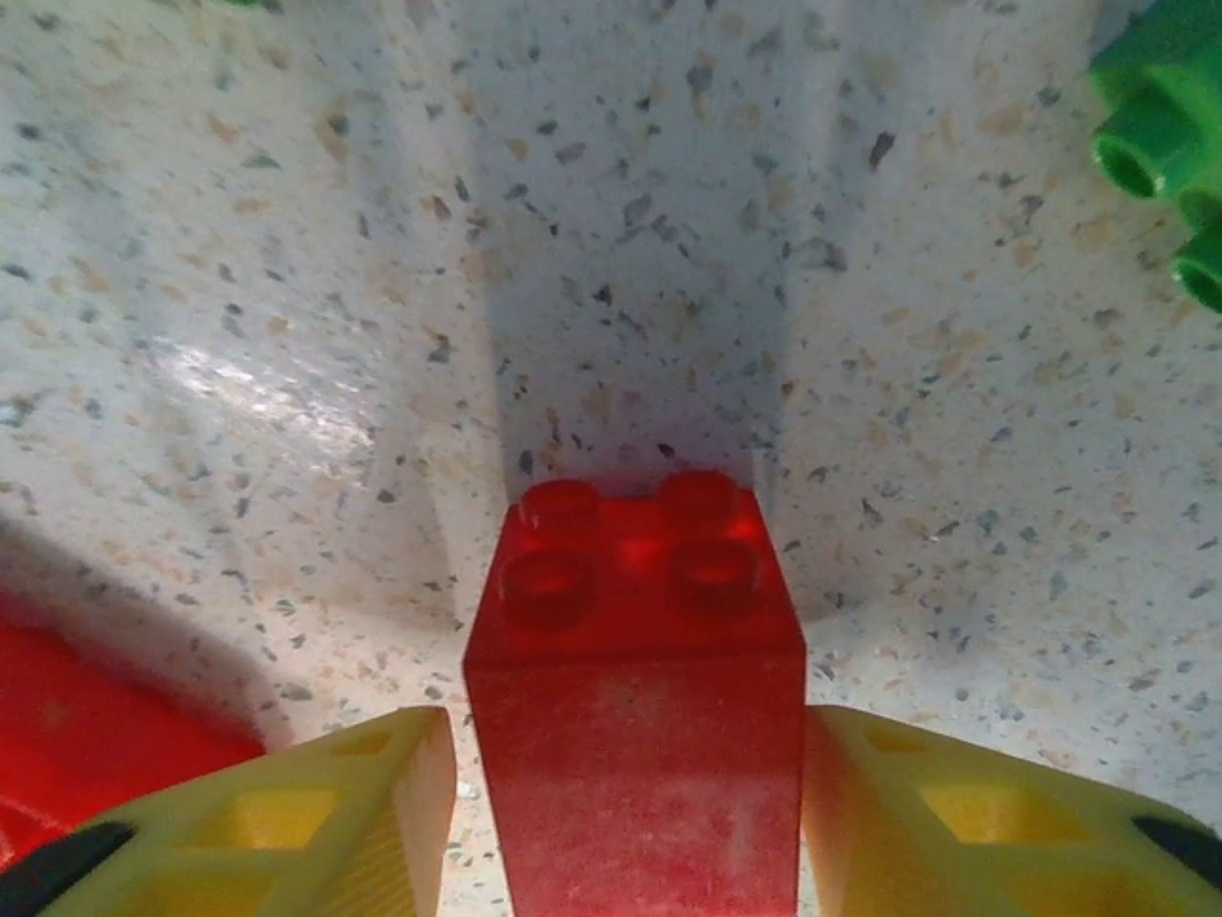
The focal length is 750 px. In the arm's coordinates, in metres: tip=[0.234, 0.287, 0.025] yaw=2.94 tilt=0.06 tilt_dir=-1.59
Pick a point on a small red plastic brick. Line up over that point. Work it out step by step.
Small red plastic brick: at (632, 614)
Where the gripper would land: (624, 743)
Error right in the picture ≈ 0.001 m
Error up in the picture ≈ 0.027 m
Picture right, in the arm's axes = (cos(yaw), sin(yaw)) = (cos(2.94), sin(2.94)) = (-0.980, 0.200)
Picture up, in the arm's axes = (-sin(yaw), cos(yaw)) = (-0.200, -0.980)
Move = error right · picture right + error up · picture up = 0.001 · (-0.980, 0.200) + 0.027 · (-0.200, -0.980) = (-0.006, -0.026) m
Target = tip + move = (0.234, 0.287) + (-0.006, -0.026) = (0.228, 0.261) m
Length of the move = √((-0.006)² + (-0.026)²) = 0.027 m
Lined up before the move (within 0.02 m)? 0.027 ≥ 0.02, so no
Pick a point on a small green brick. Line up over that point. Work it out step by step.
Small green brick: at (1169, 134)
Where the gripper would land: (624, 743)
Error right in the picture ≈ 0.049 m
Error up in the picture ≈ 0.069 m
Picture right, in the arm's axes = (cos(yaw), sin(yaw)) = (cos(2.94), sin(2.94)) = (-0.980, 0.200)
Picture up, in the arm's axes = (-sin(yaw), cos(yaw)) = (-0.200, -0.980)
Move = error right · picture right + error up · picture up = 0.049 · (-0.980, 0.200) + 0.069 · (-0.200, -0.980) = (-0.062, -0.058) m
Target = tip + move = (0.234, 0.287) + (-0.062, -0.058) = (0.172, 0.229) m
Length of the move = √((-0.062)² + (-0.058)²) = 0.085 m
Lined up before the move (within 0.02 m)? 0.085 ≥ 0.02, so no
